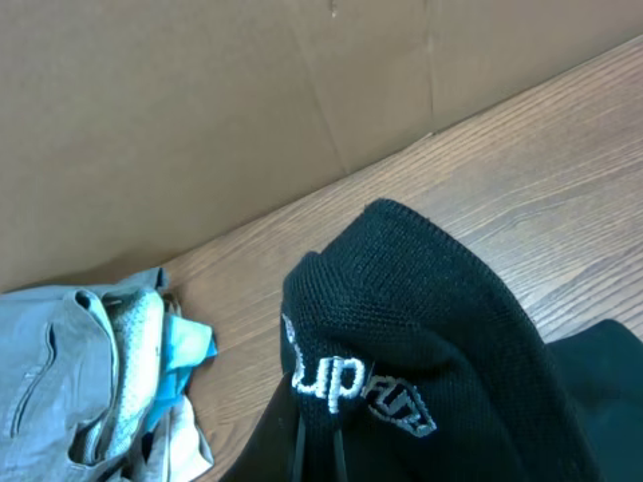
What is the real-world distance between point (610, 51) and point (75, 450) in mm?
812

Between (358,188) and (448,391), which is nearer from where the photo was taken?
(448,391)

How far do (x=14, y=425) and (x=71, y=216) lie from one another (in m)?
0.226

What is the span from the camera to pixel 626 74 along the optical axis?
584mm

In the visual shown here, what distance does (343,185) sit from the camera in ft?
2.053

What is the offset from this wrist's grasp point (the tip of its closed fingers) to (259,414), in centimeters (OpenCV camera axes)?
(-7.3, 17.3, 42.3)

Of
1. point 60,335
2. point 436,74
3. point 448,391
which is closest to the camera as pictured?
point 448,391

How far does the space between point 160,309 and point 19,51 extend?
0.282 metres

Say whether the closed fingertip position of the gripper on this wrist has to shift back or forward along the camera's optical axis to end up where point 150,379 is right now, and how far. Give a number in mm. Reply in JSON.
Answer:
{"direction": "forward", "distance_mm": 364}

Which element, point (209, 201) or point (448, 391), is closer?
point (448, 391)

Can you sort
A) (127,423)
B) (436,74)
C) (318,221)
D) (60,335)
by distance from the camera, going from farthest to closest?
(318,221), (436,74), (60,335), (127,423)

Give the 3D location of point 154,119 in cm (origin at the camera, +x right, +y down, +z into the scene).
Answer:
(-16.7, -12.2, 43.7)

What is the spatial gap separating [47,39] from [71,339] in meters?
0.304

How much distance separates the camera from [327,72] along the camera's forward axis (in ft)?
1.554

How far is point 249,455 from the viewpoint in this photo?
6.0 cm

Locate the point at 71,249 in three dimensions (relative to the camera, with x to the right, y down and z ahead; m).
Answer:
(-0.315, 0.011, 0.548)

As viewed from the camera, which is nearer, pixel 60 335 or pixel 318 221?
pixel 60 335

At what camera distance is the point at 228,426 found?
1.708 feet

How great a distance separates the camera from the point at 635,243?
1.606 ft

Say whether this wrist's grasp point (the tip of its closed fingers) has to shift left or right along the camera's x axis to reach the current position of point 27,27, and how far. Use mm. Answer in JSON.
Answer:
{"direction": "left", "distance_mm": 222}

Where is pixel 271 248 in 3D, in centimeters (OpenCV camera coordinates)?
(-7.0, 1.0, 61.2)

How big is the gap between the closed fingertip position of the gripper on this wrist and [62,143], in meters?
0.429

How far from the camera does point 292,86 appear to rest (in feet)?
1.543

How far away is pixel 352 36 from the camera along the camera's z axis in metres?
0.451

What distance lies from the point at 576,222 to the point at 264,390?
1.399 feet

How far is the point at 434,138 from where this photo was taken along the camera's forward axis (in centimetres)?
62.0

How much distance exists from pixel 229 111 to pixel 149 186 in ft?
0.445
